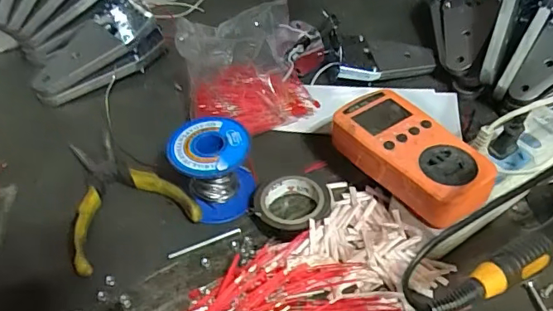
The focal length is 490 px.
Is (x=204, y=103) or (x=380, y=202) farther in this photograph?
(x=204, y=103)

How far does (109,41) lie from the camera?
53.0 centimetres

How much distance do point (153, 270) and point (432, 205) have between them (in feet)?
0.686

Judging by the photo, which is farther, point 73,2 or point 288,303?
point 73,2

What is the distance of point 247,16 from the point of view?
51.1cm

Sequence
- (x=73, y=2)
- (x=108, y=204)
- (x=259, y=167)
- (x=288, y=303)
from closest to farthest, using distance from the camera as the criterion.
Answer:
(x=288, y=303) → (x=108, y=204) → (x=259, y=167) → (x=73, y=2)

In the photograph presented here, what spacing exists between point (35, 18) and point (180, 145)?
0.907 feet

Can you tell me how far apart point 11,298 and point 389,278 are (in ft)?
0.876

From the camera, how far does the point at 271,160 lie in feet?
1.533

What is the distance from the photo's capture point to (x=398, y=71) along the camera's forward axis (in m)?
0.515

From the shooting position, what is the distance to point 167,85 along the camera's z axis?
21.26 inches

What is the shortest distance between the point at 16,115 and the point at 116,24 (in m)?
0.149

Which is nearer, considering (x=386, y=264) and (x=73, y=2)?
(x=386, y=264)

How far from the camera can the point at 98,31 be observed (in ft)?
1.758

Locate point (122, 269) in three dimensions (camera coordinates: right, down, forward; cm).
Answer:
(-11.2, 8.3, 37.5)

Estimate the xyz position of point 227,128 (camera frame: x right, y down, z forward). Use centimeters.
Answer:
(-3.8, -2.1, 39.2)

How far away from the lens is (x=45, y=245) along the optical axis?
1.284 feet

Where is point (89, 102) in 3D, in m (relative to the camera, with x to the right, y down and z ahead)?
(-0.195, -0.056, 0.531)

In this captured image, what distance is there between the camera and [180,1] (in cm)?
64.6

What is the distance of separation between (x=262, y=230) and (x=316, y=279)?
61mm

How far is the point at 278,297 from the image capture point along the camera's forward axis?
345mm

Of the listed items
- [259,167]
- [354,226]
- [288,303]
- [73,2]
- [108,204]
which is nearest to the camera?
[288,303]

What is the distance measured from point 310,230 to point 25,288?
0.680 feet
